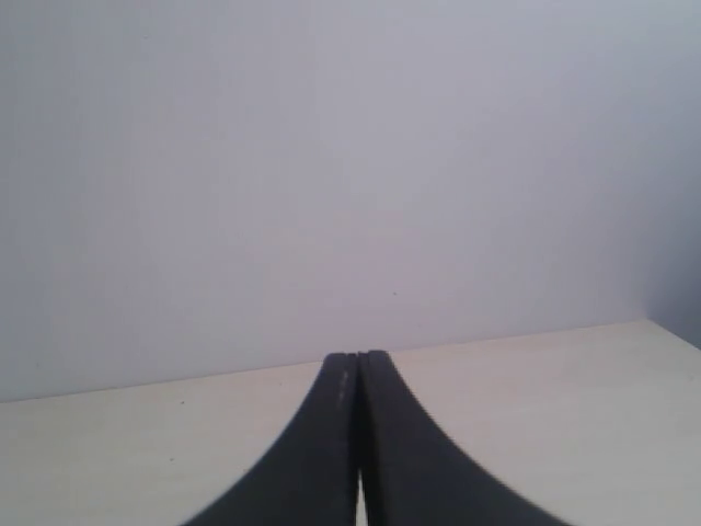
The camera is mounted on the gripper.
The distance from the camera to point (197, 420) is 594 mm.
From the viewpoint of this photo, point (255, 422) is 579 mm away.
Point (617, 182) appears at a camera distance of 665 mm.
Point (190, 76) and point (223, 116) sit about 53 mm from each other.
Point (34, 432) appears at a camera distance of 600 mm.
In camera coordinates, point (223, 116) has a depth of 602 mm.
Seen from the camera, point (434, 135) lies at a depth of 627 mm.
